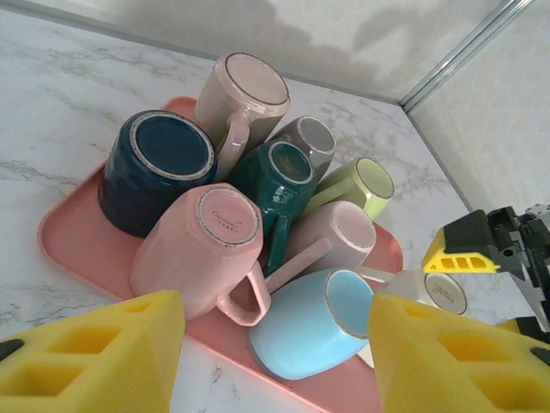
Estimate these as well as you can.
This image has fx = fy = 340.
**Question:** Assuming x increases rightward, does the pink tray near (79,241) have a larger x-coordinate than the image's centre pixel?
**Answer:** no

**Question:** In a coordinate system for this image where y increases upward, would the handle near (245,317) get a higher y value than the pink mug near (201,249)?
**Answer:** no

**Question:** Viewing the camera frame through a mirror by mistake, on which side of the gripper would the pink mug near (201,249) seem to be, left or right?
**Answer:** right

